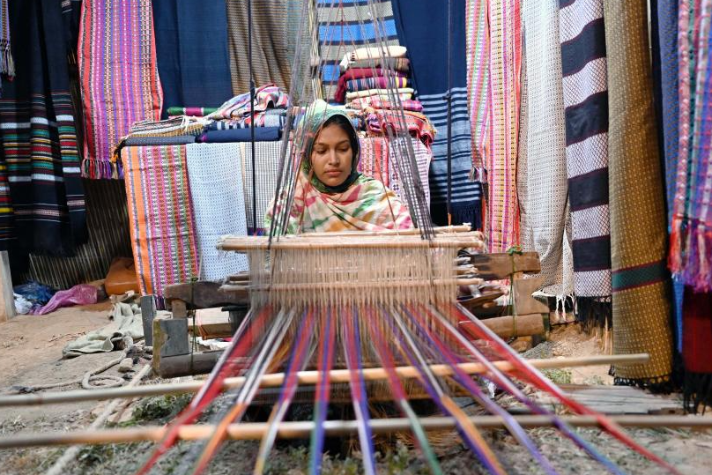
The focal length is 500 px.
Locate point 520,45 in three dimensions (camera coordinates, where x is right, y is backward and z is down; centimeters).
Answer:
(95, -284, -111)

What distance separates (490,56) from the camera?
3.11m

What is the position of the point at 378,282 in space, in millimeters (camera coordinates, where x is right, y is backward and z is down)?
(67, -1442, 131)

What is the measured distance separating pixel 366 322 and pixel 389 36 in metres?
3.10

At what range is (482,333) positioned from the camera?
49.1 inches

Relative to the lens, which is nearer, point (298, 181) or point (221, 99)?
point (298, 181)

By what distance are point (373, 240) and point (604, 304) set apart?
1.19m

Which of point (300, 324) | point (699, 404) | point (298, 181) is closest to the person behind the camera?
point (300, 324)

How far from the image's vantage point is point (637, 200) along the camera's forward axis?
5.89 feet

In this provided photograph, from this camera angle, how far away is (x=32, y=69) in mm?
3888

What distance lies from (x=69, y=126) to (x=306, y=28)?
291 centimetres

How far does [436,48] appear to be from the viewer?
3887 mm

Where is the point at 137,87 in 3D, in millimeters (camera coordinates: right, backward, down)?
(-1650, -3922, -1137)

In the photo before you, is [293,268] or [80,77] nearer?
[293,268]

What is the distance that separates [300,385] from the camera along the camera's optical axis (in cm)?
140

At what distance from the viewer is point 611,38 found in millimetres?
1870

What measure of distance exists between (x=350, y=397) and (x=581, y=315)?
129 cm

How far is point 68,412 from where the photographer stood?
212cm

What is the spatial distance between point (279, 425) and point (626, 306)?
152 cm

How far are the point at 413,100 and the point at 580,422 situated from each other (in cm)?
326

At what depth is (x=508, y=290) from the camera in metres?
2.06

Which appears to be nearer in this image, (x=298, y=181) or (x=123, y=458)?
(x=123, y=458)

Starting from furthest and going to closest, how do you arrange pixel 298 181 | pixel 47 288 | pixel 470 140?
pixel 47 288, pixel 470 140, pixel 298 181
